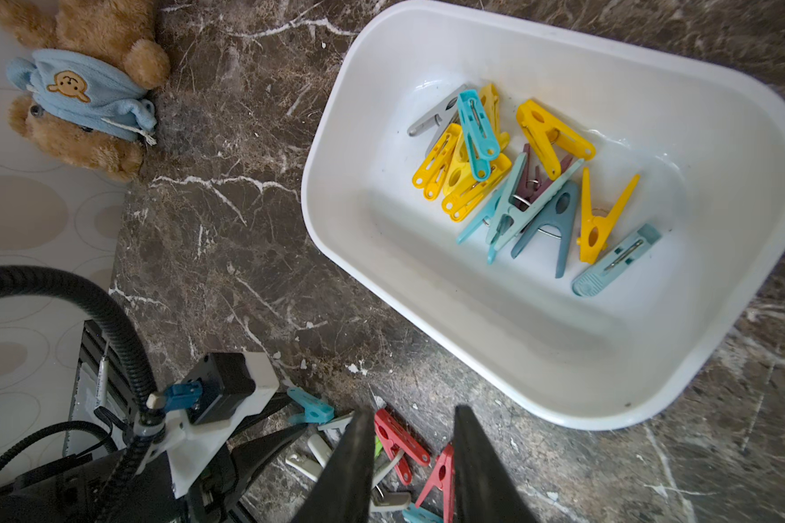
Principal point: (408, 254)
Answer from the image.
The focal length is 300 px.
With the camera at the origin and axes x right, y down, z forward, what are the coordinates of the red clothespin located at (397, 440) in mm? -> (-12, 143, 245)
